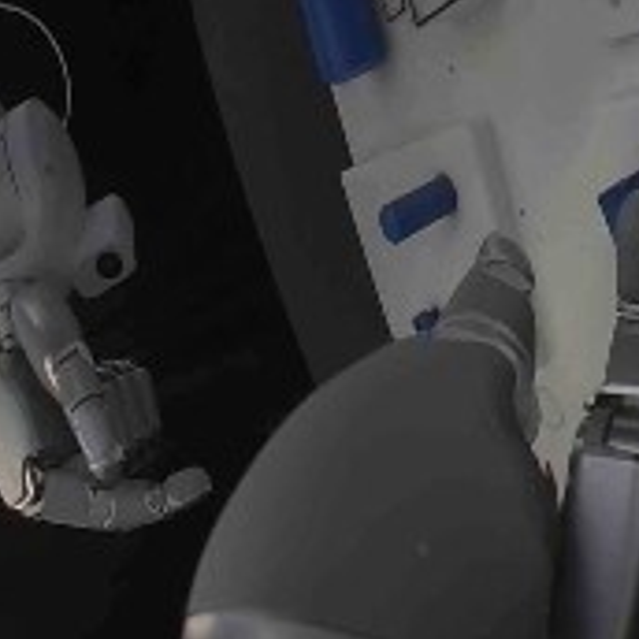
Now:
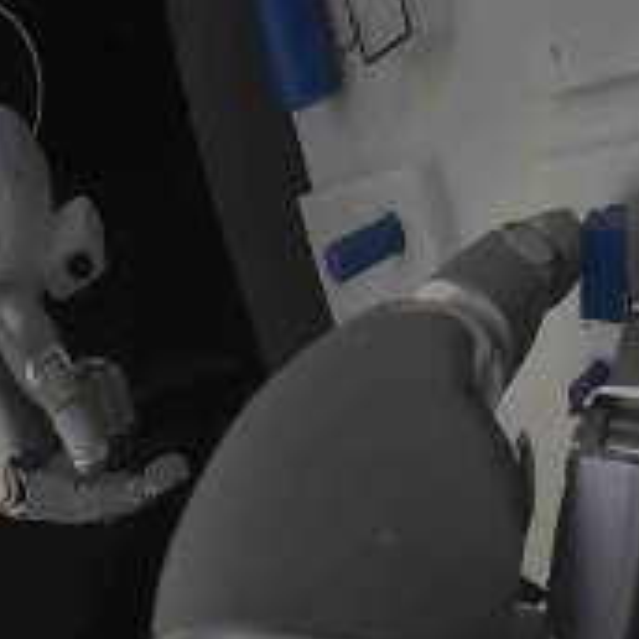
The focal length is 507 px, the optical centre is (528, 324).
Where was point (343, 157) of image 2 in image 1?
[388, 126]
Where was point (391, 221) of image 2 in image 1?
[443, 181]
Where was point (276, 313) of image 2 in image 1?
[313, 298]
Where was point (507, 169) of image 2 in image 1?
[563, 119]
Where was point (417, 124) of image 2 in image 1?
[468, 85]
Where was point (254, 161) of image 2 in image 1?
[289, 145]
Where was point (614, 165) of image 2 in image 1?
out of view
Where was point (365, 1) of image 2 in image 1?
out of view
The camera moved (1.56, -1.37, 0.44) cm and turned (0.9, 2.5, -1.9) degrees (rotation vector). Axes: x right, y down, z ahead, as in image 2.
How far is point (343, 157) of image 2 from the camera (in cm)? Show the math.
Match in image 1: (388, 126)
Lens distortion: too large to triangulate
Estimated depth ~ 28.2 cm
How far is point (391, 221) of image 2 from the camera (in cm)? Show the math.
Match in image 1: (443, 181)
Lens distortion: too large to triangulate
Estimated depth ~ 23.5 cm
